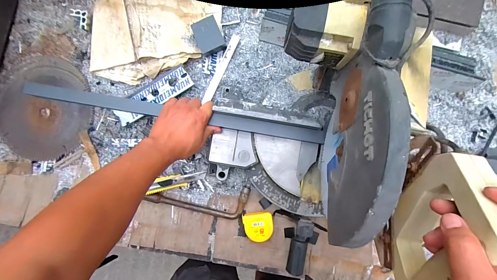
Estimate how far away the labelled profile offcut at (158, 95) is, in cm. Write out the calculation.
Endpoints: (118, 118), (188, 74)
True size ≈ 20.6 cm
Size in the image = √((188 - 118)² + (118 - 74)²) = 83 px
Focal length ≈ 250 px
Distance from the camera = focal length × true size / size in the image = 250 × 20.6 / 83 = 62.0 cm
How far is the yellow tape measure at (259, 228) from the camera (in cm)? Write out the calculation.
Endpoints: (243, 227), (273, 227)
True size ≈ 7.3 cm
Size in the image = 273 - 243 = 30 px
Distance from the camera = focal length × true size / size in the image = 250 × 7.3 / 30 = 60.8 cm
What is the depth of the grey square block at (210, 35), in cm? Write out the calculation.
Endpoints: (201, 19), (215, 52)
True size ≈ 8.8 cm
Size in the image = √((215 - 201)² + (52 - 19)²) = 36 px
Distance from the camera = focal length × true size / size in the image = 250 × 8.8 / 36 = 61.1 cm
